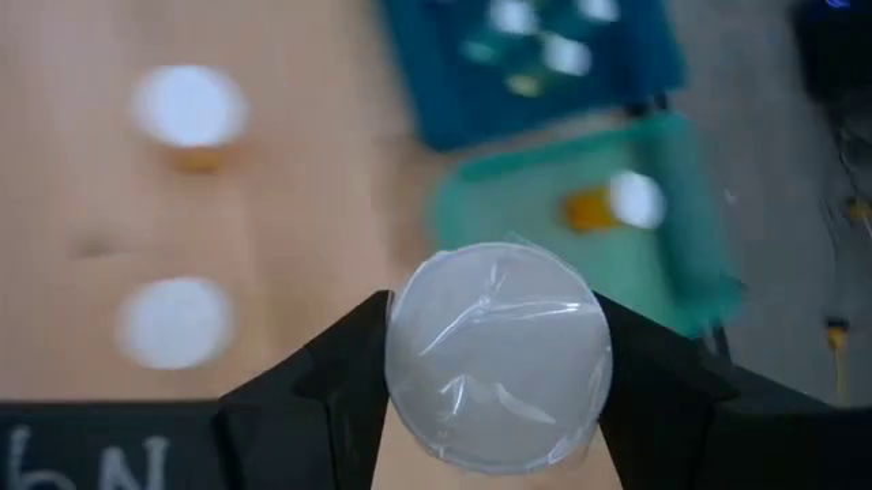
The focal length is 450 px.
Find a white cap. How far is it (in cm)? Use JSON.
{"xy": [188, 101], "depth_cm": 22.9}
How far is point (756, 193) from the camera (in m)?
1.674
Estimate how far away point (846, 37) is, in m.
1.708
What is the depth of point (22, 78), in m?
0.253
